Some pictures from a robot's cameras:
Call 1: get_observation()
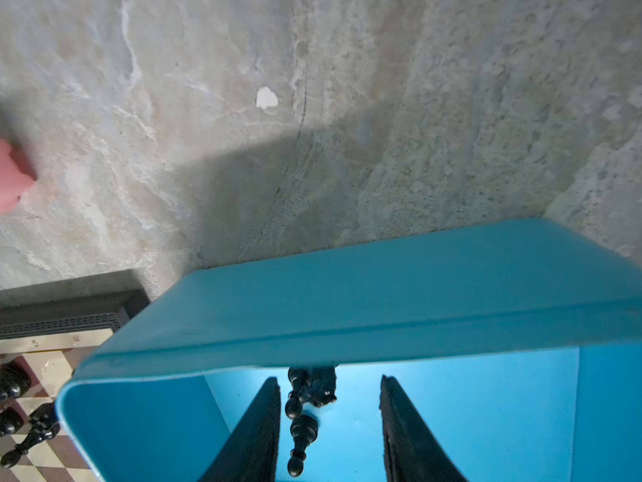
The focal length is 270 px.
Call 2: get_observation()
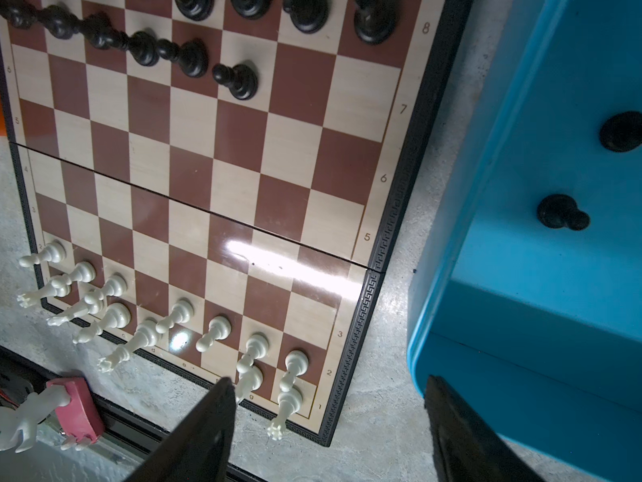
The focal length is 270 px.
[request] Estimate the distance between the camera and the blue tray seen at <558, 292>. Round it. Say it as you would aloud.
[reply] Fourteen centimetres
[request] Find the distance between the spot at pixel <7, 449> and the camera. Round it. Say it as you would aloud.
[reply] Twenty-six centimetres
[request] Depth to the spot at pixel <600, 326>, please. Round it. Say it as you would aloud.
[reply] Fourteen centimetres
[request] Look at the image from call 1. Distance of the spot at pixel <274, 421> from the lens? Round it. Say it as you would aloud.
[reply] Nine centimetres
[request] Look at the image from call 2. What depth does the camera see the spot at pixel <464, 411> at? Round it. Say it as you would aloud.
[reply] Eight centimetres
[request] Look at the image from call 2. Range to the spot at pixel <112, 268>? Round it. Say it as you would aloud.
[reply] Twenty-two centimetres
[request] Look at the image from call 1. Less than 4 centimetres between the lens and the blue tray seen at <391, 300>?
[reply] No
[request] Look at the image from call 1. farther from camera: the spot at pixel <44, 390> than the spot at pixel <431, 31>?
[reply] Yes
